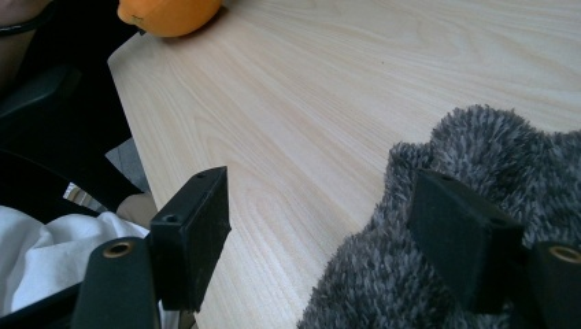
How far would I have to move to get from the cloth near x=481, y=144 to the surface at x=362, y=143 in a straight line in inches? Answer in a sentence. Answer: The straight-line distance between the cloth near x=481, y=144 and the surface at x=362, y=143 is 3.1 in.
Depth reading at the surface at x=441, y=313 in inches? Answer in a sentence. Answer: In this image, the depth of the surface at x=441, y=313 is roughly 3.3 in.
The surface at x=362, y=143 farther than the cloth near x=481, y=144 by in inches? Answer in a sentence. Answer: Compared with the cloth near x=481, y=144, the surface at x=362, y=143 is farther from the lens by 2.9 in.
